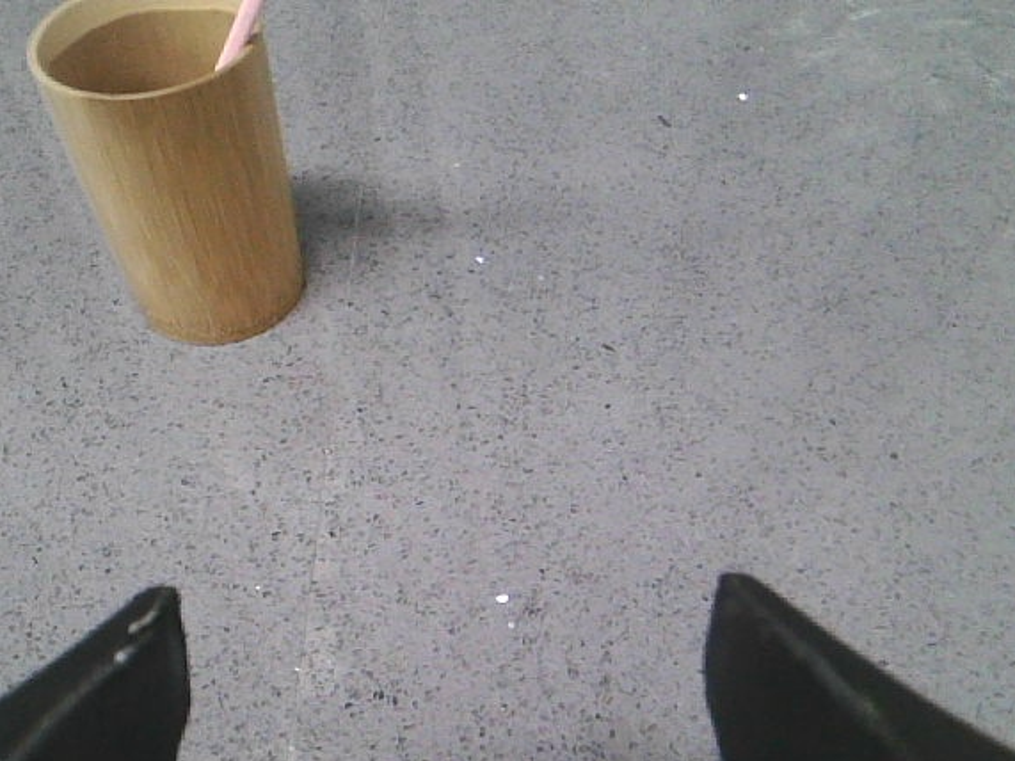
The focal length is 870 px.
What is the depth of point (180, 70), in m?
0.36
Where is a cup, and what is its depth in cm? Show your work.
Position in the image: (173, 141)
Edge pixels: (90, 198), (276, 118)
Size in the image = √((276 − 90)² + (198 − 118)²) = 202 px
Physical size ≈ 7.8 cm
Depth = focal length × physical size ÷ size in the image = 870 × 7.8 ÷ 202 = 33.6 cm
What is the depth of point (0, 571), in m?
0.33
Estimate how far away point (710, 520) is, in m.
0.35
